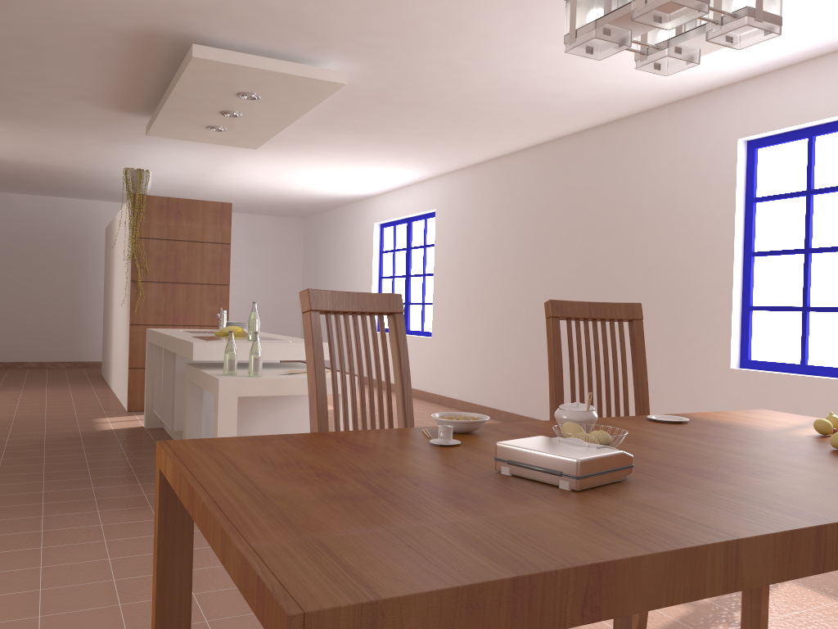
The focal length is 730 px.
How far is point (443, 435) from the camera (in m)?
1.494
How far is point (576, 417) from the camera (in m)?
1.599
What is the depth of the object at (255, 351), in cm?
377.1
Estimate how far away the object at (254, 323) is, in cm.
437.6
